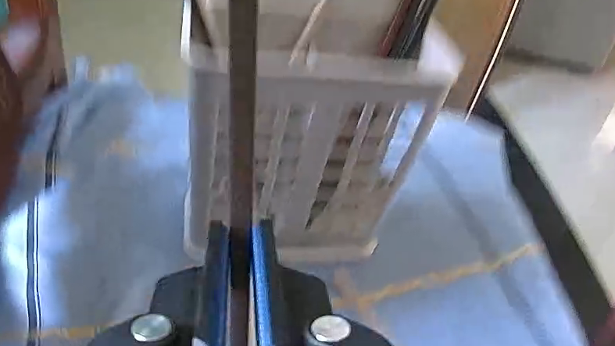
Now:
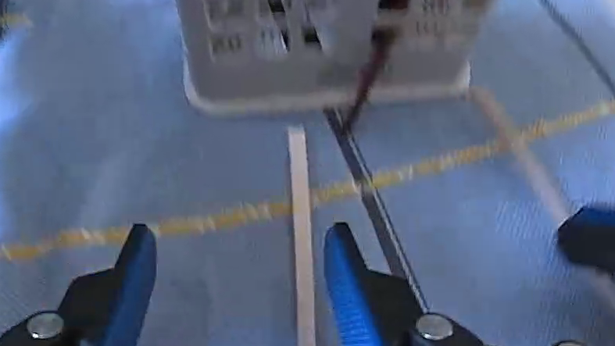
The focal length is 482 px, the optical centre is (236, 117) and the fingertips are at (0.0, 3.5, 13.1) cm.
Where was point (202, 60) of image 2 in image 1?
[199, 223]
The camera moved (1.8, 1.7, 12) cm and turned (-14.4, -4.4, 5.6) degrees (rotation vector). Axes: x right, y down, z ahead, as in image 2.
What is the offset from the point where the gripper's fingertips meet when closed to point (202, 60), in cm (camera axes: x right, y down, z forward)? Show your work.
Match in image 1: (199, 223)
Lens distortion: too large to triangulate
Estimated depth ≈ 18.8 cm
Right of the camera = (x - centre x) * depth / focal length = (202 - 236) * 18.8 / 482 = -1.3 cm
Down from the camera = (y - centre y) * depth / focal length = (60 - 117) * 18.8 / 482 = -2.2 cm
From the fingertips = (right, down, depth) - fingertips = (-1.3, -2.2, 18.8) - (0.0, 3.5, 13.1) = (-1.3, -5.7, 5.7) cm
Between the fingers? no
